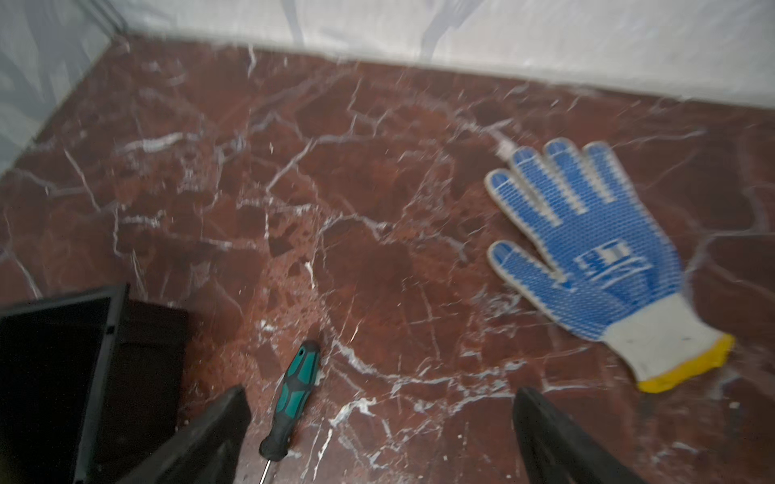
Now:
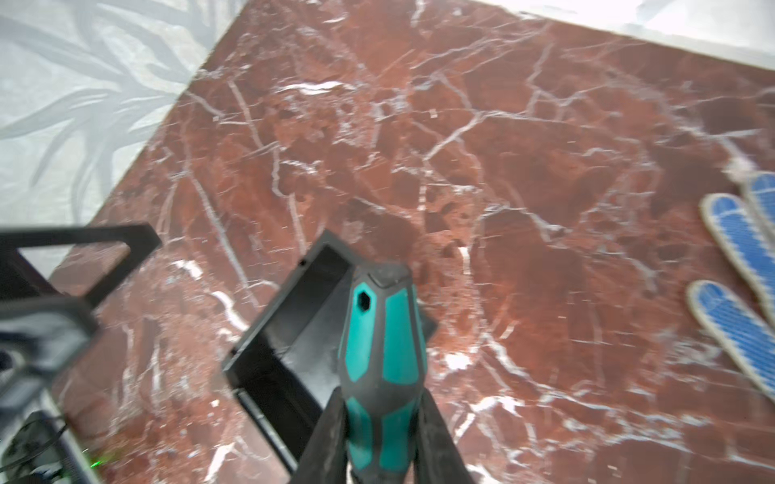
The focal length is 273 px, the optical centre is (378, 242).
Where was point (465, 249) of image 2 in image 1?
[309, 264]
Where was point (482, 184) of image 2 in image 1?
[319, 200]
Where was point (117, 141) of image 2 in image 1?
out of view
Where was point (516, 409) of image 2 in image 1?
[370, 409]
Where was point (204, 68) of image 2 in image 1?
[34, 142]
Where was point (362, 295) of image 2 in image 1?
moved
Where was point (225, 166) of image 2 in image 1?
[56, 238]
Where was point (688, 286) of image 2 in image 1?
[488, 249]
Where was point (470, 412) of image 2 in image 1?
[329, 428]
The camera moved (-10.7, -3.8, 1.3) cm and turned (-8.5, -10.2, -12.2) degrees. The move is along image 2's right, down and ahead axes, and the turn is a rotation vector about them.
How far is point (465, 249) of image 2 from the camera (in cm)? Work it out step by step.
Match in image 1: (309, 264)
Lens distortion: small
Corrected for the turn = (309, 264) rotated by (8.5, 10.2, 12.2) degrees = (360, 214)
Parallax in x = 360 - 465 = -105 px
Pixels from centre = 360 - 378 = -18 px
Depth = (focal length · move right - pixels from centre · move ahead) / parallax = (273 · (-10.7) - (-18) · 1.3) / (-105) = (-2921.1 - (-23.4)) / (-105) = -2897.7 / (-105) = 27.6 cm
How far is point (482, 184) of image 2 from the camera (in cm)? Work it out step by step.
Match in image 1: (319, 200)
Lens distortion: small
Corrected for the turn = (319, 200) rotated by (8.5, 10.2, 12.2) degrees = (382, 152)
Parallax in x = 382 - 482 = -100 px
Pixels from centre = 382 - 378 = 4 px
Depth = (focal length · move right - pixels from centre · move ahead) / parallax = (273 · (-10.7) - 4 · 1.3) / (-100) = (-2921.1 - 5.2) / (-100) = -2926.3 / (-100) = 29.3 cm
